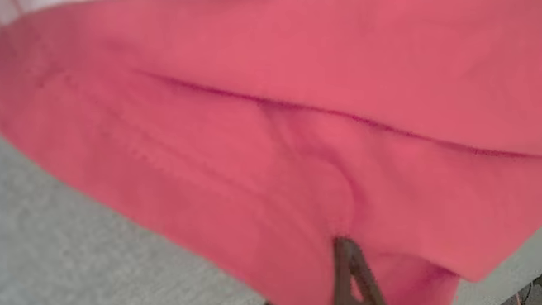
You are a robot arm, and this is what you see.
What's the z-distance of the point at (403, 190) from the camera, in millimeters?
130

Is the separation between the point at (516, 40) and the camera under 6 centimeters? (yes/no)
No

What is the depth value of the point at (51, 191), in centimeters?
11.7

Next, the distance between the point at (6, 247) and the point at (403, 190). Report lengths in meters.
0.118

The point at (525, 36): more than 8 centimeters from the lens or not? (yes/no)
Yes

